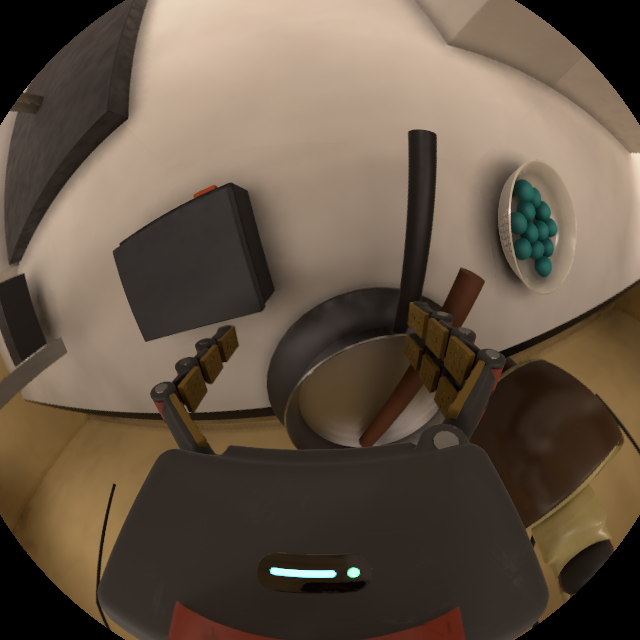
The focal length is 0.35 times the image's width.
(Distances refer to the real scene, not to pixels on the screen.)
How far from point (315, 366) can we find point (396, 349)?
10.2cm

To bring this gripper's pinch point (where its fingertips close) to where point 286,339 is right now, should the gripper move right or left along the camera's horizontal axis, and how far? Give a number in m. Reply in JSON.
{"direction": "left", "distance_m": 0.041}

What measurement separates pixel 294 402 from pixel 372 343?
4.59 inches

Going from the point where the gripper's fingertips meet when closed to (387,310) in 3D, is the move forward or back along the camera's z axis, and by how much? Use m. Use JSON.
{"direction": "forward", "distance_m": 0.078}

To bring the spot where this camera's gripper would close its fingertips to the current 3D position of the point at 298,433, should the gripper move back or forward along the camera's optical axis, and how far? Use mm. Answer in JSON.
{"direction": "forward", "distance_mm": 103}

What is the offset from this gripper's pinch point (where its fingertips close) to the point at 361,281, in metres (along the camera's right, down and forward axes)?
(0.046, -0.053, 0.080)

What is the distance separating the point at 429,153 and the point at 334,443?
37.1 centimetres

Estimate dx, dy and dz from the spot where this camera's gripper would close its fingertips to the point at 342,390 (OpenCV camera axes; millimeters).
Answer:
(27, 79, 105)

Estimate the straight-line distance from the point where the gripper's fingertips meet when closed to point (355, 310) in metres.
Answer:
0.089

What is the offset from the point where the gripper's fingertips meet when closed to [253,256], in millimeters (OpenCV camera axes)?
(-62, -68, 28)

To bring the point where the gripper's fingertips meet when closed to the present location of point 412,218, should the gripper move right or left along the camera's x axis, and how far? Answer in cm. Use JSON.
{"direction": "right", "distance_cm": 6.6}

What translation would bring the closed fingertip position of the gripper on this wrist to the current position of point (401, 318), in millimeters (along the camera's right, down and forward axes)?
(70, -11, 21)

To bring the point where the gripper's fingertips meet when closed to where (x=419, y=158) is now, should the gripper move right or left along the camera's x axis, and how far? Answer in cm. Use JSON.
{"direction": "right", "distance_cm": 6.8}

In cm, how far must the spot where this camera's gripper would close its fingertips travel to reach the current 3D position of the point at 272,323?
11.6

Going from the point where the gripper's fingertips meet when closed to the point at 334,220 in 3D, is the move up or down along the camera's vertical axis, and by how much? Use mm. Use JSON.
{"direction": "up", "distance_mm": 115}

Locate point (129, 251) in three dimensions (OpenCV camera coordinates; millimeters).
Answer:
(-199, -72, 169)

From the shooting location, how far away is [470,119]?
16.0cm

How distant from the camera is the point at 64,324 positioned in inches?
10.73

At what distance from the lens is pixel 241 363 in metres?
0.292

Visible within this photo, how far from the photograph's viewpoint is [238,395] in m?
0.314
